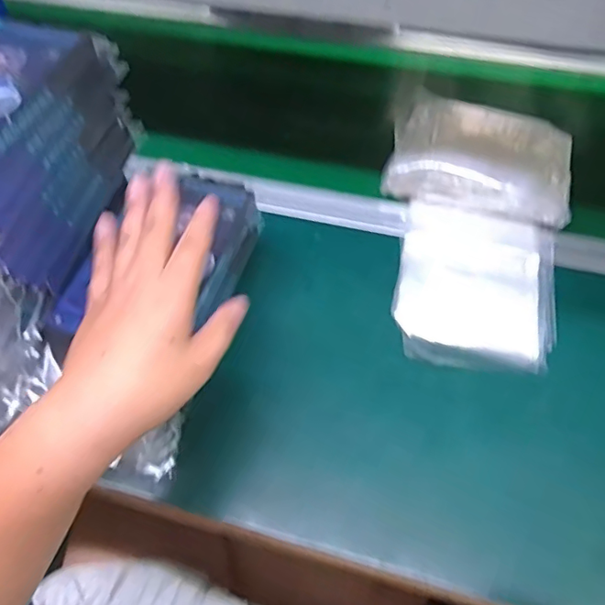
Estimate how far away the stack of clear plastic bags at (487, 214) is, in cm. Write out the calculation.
Edge pixels: (476, 104), (476, 368)
Real size ≈ 24.9 cm
Size in pixels = 368 − 104 = 264 px
Focal length ≈ 530 px
Distance from the camera = focal length × real size ÷ size in pixels = 530 × 24.9 ÷ 264 = 50.0 cm
